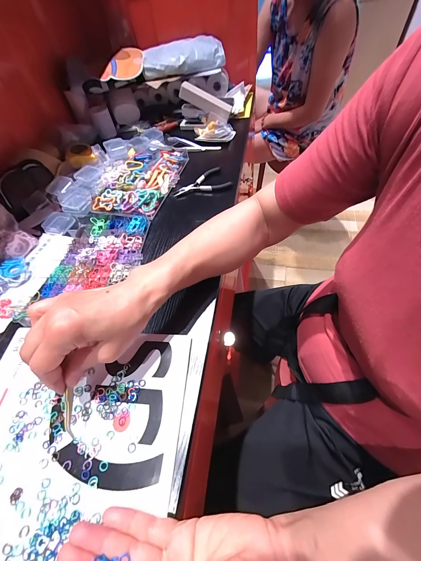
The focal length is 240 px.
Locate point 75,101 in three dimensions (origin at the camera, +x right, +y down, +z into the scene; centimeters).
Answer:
(-33.7, -45.0, 59.8)

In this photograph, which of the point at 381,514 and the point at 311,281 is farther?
the point at 311,281

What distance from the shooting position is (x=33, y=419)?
262 mm

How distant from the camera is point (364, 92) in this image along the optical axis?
226 millimetres

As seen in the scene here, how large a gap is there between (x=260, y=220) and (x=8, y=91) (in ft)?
2.101

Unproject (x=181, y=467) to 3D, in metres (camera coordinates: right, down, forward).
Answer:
(-0.027, 0.178, 0.226)

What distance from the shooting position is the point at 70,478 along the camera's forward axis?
0.228m

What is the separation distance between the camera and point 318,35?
69.6cm

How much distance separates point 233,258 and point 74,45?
79.5 centimetres

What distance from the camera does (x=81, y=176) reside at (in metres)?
0.487

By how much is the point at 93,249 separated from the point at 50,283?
0.265ft

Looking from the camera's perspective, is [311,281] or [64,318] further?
[311,281]

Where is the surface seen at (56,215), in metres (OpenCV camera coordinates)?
(-0.288, -0.122, 0.448)

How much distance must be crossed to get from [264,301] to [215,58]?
0.621 m

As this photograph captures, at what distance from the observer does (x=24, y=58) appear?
0.514m

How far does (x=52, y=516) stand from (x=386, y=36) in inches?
85.48

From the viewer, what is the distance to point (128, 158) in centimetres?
55.2

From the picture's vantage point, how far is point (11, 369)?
0.952 feet

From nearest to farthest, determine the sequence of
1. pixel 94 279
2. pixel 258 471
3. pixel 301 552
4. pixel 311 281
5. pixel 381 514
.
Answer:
pixel 301 552 < pixel 381 514 < pixel 94 279 < pixel 258 471 < pixel 311 281

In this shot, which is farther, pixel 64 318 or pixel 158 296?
pixel 158 296

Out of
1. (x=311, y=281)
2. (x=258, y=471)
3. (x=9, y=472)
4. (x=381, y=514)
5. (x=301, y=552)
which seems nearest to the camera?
(x=301, y=552)

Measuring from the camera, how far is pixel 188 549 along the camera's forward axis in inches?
7.20

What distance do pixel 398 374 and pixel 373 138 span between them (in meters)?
0.227
